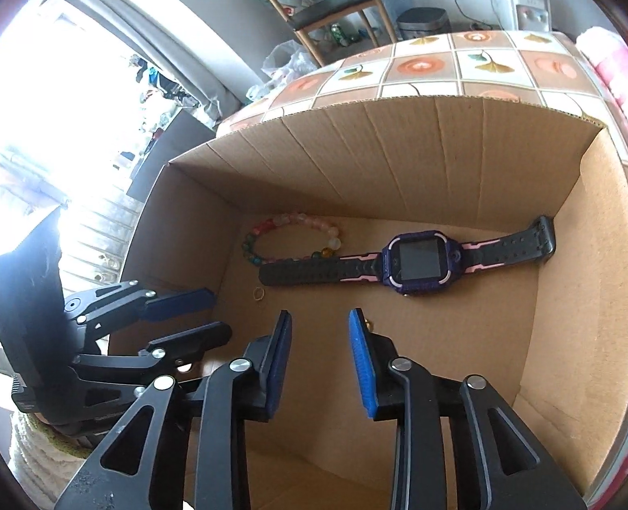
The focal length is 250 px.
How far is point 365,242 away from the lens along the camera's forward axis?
194mm

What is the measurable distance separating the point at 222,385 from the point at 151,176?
1393 millimetres

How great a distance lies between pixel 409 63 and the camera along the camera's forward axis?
241 mm

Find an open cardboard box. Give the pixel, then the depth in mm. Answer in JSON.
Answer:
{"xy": [395, 161], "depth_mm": 121}

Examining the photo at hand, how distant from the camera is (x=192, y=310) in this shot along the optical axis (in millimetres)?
175

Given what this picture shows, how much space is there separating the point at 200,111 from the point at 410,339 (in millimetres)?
1790

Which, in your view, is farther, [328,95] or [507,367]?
[328,95]

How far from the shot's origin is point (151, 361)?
10.8 cm

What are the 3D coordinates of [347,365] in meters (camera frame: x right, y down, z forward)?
(0.025, 0.082, 0.170)

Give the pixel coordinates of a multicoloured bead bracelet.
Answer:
[334,238]

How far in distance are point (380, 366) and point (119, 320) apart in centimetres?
17.7

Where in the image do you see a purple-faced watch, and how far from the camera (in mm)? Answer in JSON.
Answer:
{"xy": [419, 257], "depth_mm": 154}

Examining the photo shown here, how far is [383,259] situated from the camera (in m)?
0.17

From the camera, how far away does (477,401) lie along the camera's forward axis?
2.09 inches

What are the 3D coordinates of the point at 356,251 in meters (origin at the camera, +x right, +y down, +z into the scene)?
(0.034, -0.003, 0.196)

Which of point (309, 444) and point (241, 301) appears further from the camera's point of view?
point (241, 301)

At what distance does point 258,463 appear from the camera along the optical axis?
0.438 ft

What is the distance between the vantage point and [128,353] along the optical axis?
0.17 meters

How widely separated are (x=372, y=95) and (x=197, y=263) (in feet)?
0.91

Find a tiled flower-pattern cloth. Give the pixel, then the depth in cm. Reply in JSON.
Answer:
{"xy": [436, 68], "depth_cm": 21.6}

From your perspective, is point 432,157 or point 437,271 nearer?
point 432,157
